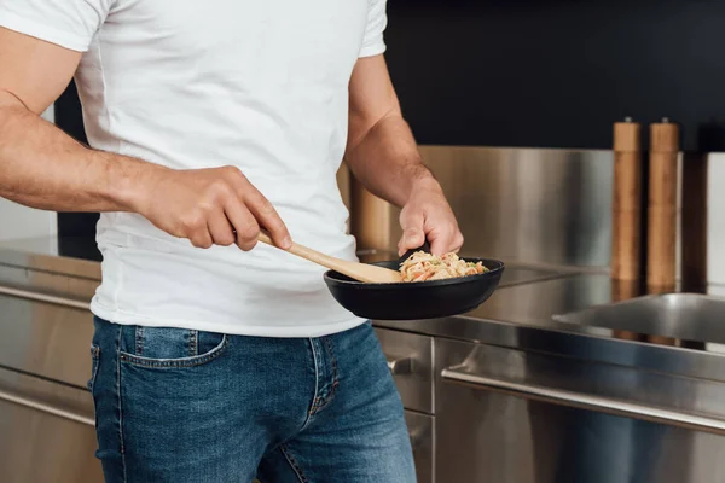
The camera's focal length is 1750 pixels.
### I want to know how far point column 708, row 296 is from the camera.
I'd estimate 334.7 cm.

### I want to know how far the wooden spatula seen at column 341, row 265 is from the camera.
I'd estimate 234.3 cm.

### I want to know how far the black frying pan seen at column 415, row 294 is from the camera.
I'd estimate 229.5 cm.

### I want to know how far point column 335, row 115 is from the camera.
I'd estimate 244.6 cm.

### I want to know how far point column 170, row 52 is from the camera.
I'd estimate 227.3 cm.

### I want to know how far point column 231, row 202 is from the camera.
I'd estimate 214.0 cm.

